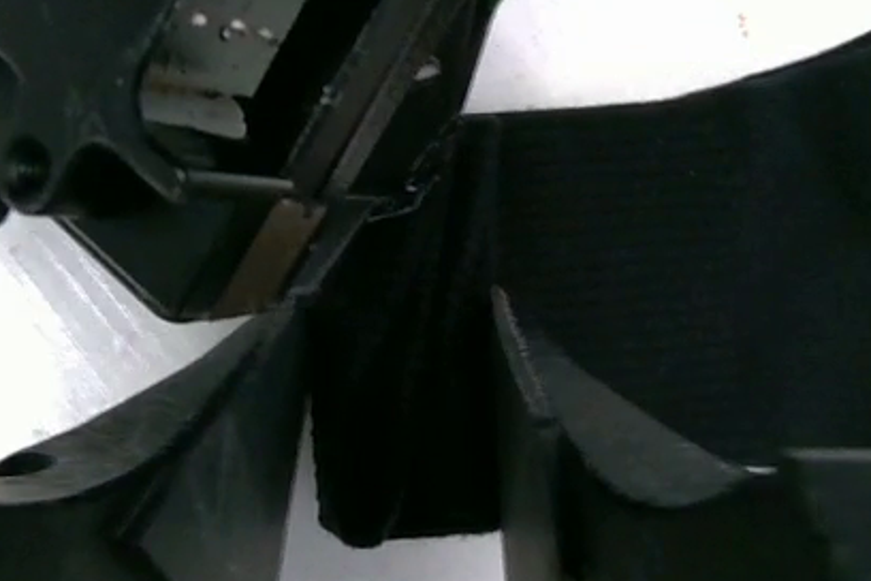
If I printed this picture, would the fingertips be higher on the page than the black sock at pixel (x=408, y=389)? Yes.
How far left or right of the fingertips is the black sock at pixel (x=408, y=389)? Right 0.3 centimetres.
